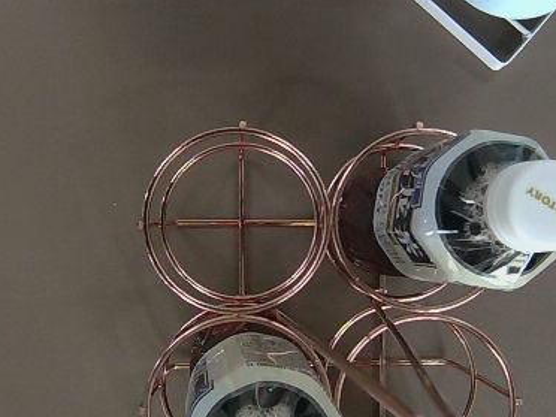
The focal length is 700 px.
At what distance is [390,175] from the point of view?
336mm

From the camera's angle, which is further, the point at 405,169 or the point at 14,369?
the point at 14,369

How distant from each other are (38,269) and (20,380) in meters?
0.069

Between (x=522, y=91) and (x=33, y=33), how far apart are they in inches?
12.18

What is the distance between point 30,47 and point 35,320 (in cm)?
16.9

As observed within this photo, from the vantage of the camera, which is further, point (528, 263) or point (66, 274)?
point (66, 274)

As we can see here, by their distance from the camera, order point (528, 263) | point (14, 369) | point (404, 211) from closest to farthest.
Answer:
point (528, 263), point (404, 211), point (14, 369)

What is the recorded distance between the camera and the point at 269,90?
0.440m

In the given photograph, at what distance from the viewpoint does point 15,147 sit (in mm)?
434

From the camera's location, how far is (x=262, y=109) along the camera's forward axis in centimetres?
44.0

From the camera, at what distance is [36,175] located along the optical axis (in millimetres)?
434

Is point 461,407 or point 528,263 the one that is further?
point 461,407

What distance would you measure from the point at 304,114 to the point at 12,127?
18.0cm

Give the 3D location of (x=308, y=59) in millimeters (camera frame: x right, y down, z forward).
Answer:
(19, -94, 442)

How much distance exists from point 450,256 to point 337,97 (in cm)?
19.1

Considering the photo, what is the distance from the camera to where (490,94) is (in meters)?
0.445

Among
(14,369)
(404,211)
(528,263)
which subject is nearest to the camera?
(528,263)

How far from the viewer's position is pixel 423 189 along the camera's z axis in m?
0.284

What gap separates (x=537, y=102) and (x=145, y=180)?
0.835 feet

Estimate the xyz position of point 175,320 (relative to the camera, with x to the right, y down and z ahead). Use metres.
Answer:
(-0.064, 0.070, 0.433)

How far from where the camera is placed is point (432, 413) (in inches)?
17.19

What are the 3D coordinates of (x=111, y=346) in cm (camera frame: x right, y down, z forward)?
(-10.3, 8.5, 43.2)

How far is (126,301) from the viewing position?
1.420 feet
